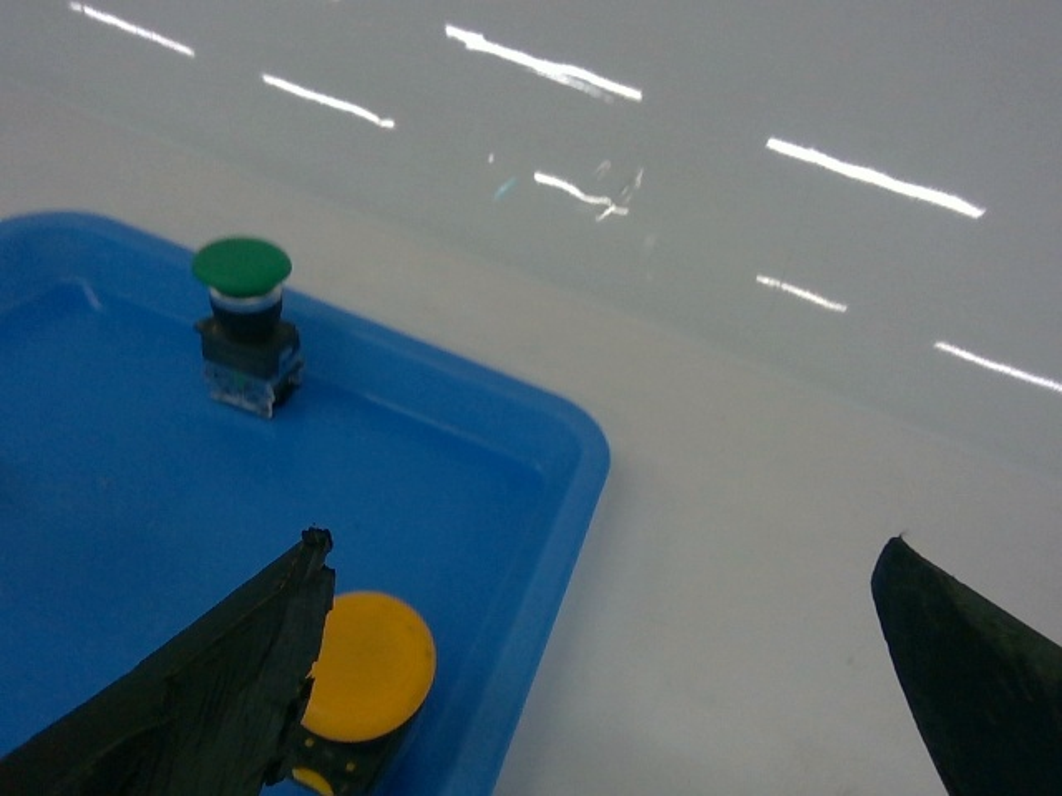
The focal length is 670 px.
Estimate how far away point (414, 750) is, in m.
0.220
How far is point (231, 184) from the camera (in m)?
0.466
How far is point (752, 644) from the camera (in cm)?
28.5
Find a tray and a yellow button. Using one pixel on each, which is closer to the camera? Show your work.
Tray: pixel (452, 476), depth ≈ 31.2 cm
Yellow button: pixel (374, 670), depth ≈ 16.5 cm
Depths: 16.5 < 31.2
Closer to the camera: yellow button
